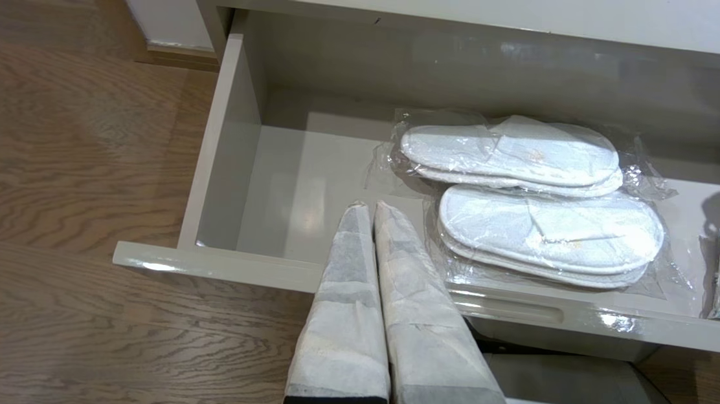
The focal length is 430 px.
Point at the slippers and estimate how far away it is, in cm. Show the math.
Location: (536, 200)
Endpoints: (440, 233), (663, 242)
Size in pixels = sqrt((663 - 440)^2 + (242 - 233)^2) = 223 px
Real size: about 26.6 cm
Distance = focal length * real size / size in pixels = 430 * 26.6 / 223 = 51.3 cm
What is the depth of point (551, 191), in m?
0.52
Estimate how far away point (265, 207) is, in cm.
57.0
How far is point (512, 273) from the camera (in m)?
0.53
